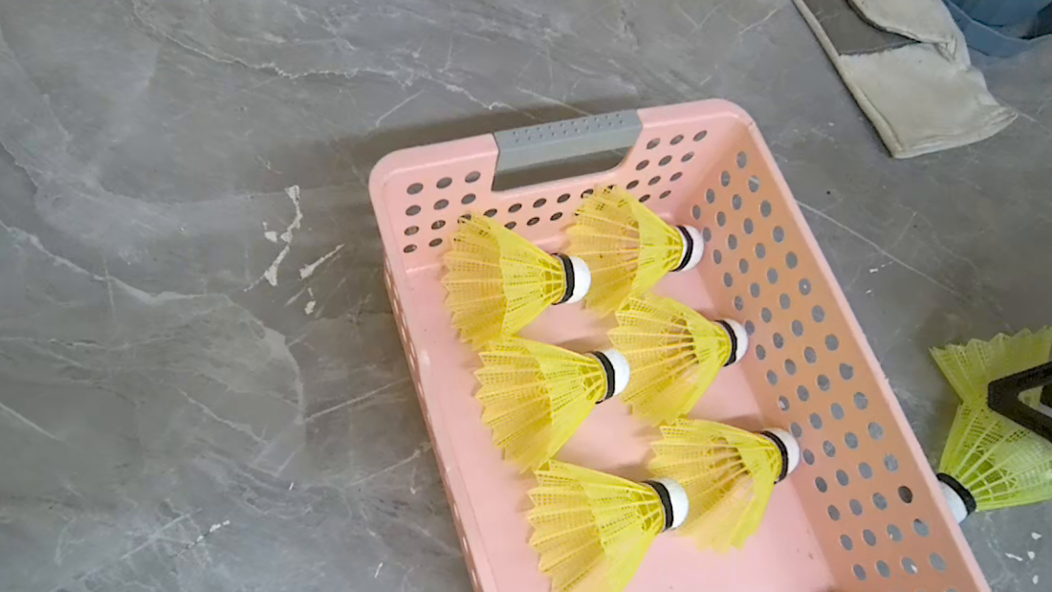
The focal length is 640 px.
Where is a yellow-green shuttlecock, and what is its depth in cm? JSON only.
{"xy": [722, 461], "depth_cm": 32.6}
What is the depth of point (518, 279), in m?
0.323
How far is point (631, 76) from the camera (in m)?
0.447
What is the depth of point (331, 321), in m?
0.346
